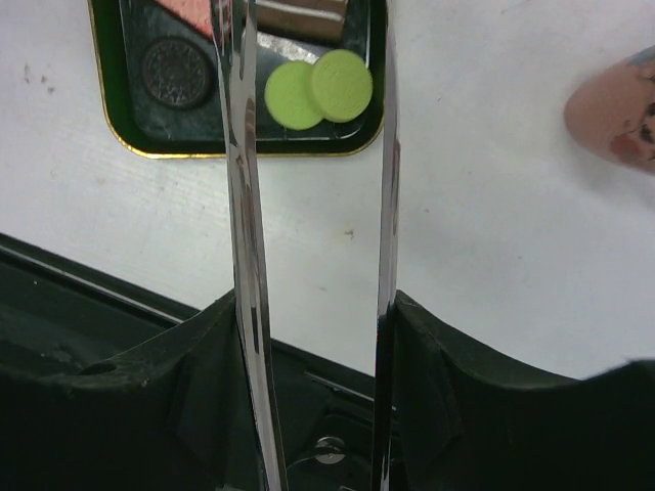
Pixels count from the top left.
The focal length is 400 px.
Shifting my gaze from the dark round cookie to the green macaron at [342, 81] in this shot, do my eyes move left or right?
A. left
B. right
B

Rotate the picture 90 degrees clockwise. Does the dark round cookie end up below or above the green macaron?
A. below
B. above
B

